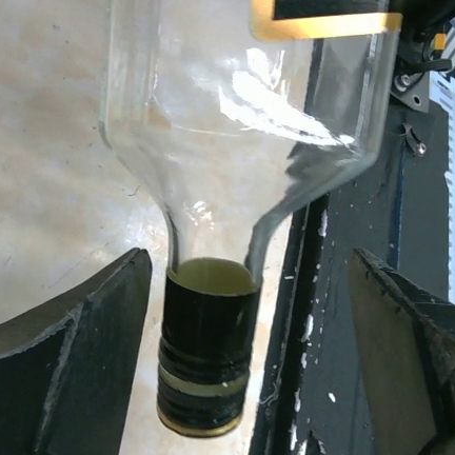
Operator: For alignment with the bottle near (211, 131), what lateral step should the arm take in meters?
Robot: Left 0.008 m
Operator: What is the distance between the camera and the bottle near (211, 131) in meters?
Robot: 0.097 m
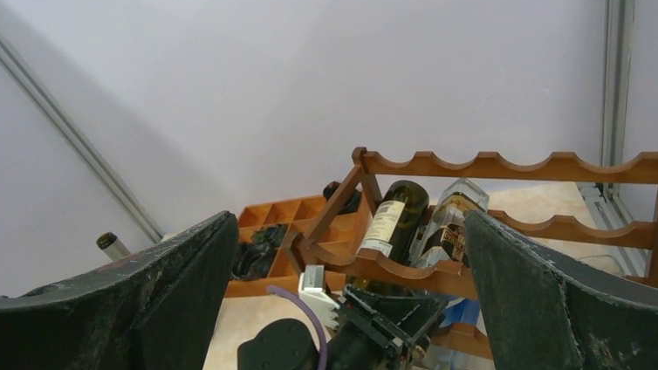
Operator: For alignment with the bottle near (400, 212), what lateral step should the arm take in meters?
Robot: Right 0.066 m
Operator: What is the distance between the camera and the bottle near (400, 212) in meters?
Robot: 0.587 m
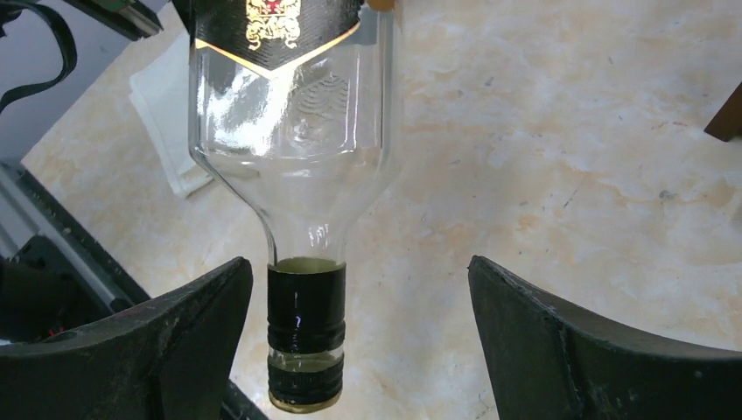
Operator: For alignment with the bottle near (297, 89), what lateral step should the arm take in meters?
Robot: Left 0.017 m
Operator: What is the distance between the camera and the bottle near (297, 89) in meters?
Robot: 0.109 m
